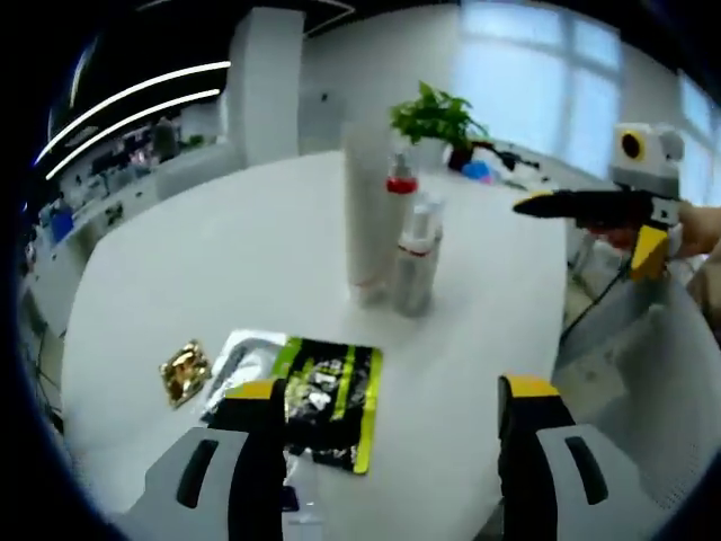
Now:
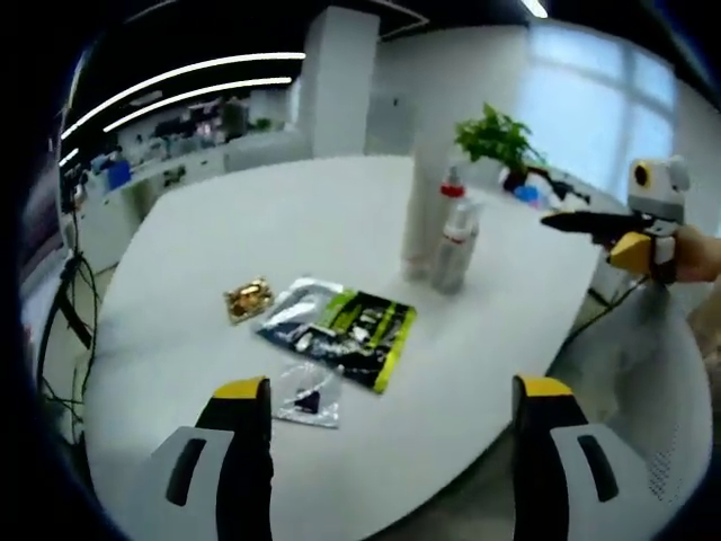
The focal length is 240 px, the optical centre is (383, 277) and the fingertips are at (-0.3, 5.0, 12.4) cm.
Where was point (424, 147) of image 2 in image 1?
[356, 138]
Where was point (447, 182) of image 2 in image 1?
[394, 174]
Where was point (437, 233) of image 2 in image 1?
[391, 244]
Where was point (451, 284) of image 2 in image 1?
[417, 305]
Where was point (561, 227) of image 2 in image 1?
[537, 213]
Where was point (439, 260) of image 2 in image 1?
[399, 279]
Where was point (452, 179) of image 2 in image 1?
[400, 171]
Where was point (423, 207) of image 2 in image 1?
[366, 210]
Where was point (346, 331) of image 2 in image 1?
[302, 400]
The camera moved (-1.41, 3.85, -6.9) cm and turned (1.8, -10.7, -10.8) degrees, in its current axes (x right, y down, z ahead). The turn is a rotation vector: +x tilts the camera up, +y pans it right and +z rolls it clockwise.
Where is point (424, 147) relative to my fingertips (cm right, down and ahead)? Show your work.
Same point in image 1: (356, 138)
Lens distortion: too large to triangulate
Estimated depth ≈ 22.7 cm
Right of the camera ≈ 4.4 cm
Down from the camera ≈ -13.9 cm
From the fingertips = (right, down, depth) - fingertips = (4.4, -13.9, 22.7) - (-0.3, 5.0, 12.4) = (4.7, -18.9, 10.3) cm
Between the fingers? no
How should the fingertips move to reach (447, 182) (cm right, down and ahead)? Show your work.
Same point in image 1: (394, 174)
Lens distortion: too large to triangulate
Estimated depth ≈ 28.8 cm
Right of the camera ≈ 8.4 cm
Down from the camera ≈ -12.4 cm
From the fingertips = (right, down, depth) - fingertips = (8.4, -12.4, 28.8) - (-0.3, 5.0, 12.4) = (8.7, -17.4, 16.4) cm
Between the fingers? no
